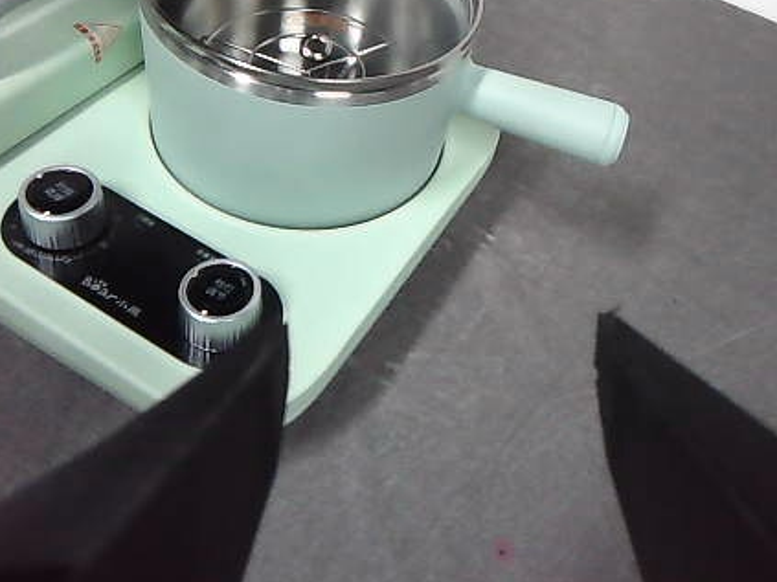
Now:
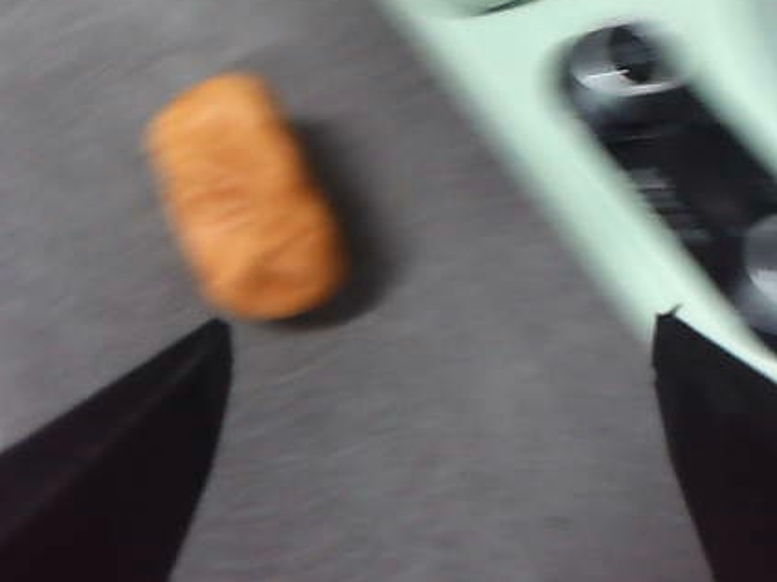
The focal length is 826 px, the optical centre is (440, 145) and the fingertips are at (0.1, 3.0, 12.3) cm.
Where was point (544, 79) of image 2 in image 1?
[5, 232]
